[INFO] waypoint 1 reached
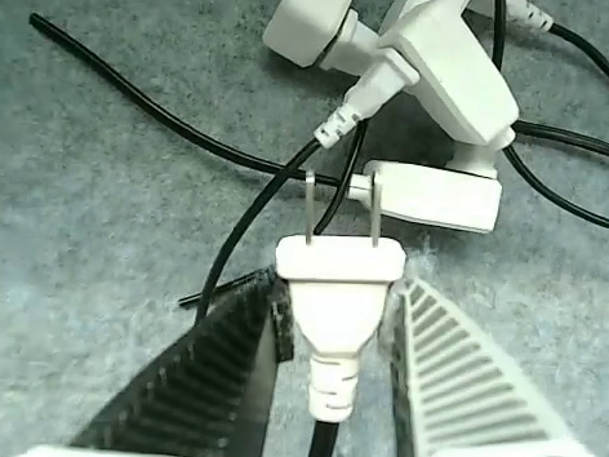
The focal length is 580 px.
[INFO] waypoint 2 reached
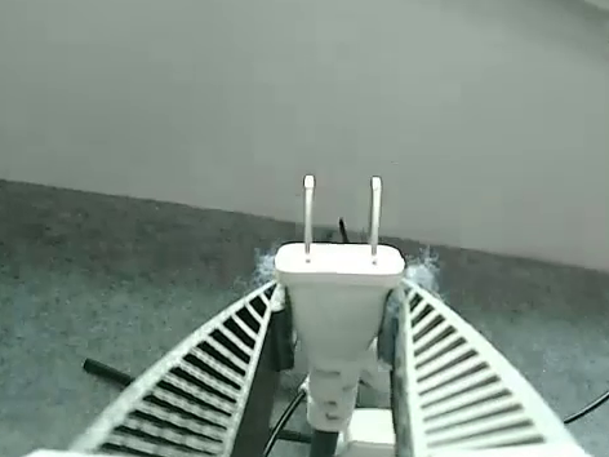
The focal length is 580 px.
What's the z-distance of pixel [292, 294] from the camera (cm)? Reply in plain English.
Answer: It's 12.6 cm away.
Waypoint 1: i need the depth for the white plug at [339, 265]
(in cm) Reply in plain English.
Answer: I'd estimate 12.4 cm.
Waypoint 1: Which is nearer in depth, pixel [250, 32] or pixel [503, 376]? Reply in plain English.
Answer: Pretty sure it's pixel [503, 376].
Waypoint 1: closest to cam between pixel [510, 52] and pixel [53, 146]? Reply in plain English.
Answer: Pixel [53, 146] is nearer the lens.
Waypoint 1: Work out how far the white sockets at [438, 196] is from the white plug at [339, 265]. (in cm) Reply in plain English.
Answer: I'd say 9.8 cm.
